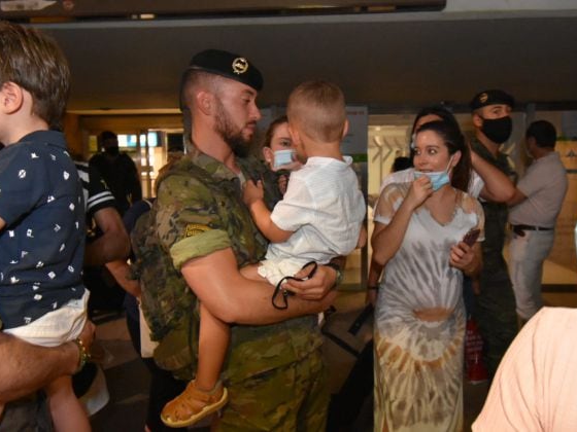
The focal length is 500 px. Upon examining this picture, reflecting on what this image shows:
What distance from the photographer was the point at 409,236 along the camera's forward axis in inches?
85.7

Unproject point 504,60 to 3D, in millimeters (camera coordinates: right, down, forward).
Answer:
(1604, -1160, 3682)

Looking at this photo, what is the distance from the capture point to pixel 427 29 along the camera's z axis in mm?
3099

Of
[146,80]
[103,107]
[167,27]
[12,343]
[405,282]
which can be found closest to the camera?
[12,343]

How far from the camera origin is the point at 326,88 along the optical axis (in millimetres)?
1756

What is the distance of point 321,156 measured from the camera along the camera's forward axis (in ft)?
5.72

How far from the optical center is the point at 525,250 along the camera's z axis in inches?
171

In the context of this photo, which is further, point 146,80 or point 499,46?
point 146,80

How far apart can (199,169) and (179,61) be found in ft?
7.79

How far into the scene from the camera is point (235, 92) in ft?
5.65

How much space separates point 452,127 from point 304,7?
1.21m

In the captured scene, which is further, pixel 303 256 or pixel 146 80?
pixel 146 80

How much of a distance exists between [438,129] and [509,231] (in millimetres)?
4136

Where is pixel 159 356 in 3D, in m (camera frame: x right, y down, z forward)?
(-0.44, 0.48, 1.73)

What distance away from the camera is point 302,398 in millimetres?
1703

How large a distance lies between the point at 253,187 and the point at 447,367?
118 cm

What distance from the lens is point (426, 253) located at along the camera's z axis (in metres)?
2.16

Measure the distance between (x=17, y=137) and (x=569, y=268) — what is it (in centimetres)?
676

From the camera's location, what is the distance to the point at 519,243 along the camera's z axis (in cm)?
441

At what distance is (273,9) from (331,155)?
1554 mm

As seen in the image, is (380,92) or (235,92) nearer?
(235,92)

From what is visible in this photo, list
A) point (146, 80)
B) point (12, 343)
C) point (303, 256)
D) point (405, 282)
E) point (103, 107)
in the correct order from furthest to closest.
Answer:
point (103, 107) → point (146, 80) → point (405, 282) → point (303, 256) → point (12, 343)

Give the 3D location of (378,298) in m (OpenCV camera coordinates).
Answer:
(0.42, 0.38, 2.30)
